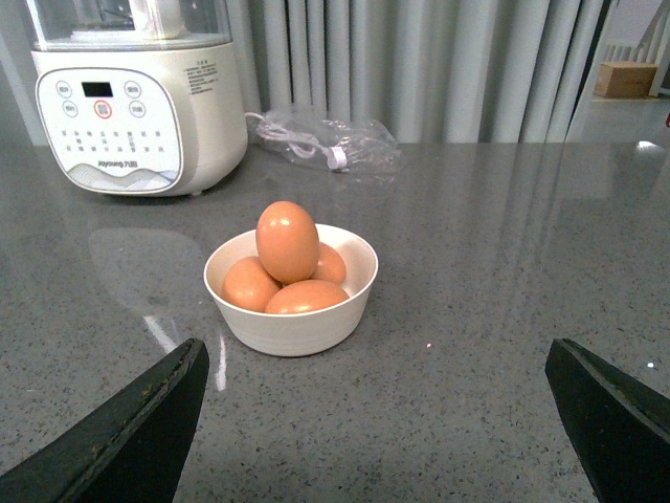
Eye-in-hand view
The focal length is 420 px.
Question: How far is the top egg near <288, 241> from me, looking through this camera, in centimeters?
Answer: 26.3 cm

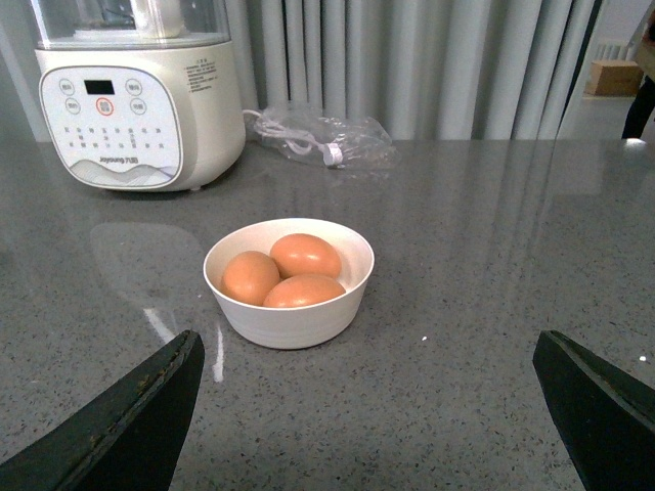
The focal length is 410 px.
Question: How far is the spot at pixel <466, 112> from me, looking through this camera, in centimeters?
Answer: 69.6 cm

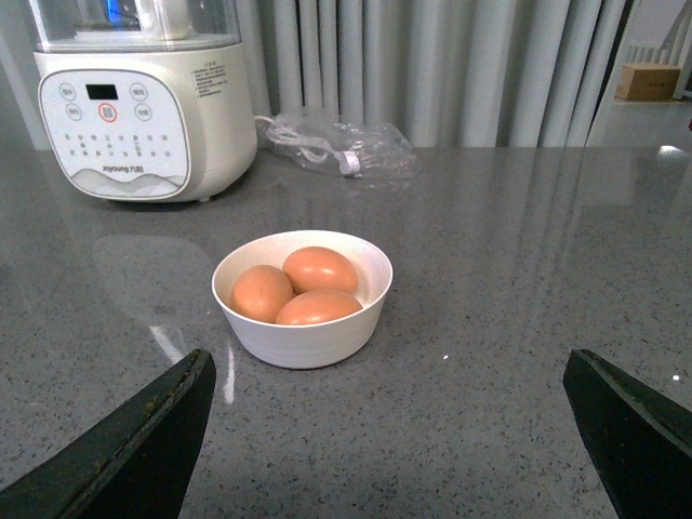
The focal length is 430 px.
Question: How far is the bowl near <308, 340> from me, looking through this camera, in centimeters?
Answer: 24.3 cm

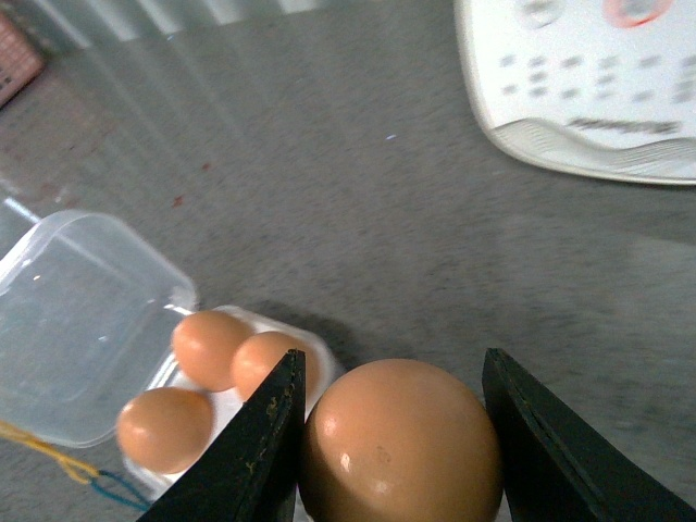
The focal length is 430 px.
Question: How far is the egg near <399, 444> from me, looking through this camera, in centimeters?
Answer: 7.6 cm

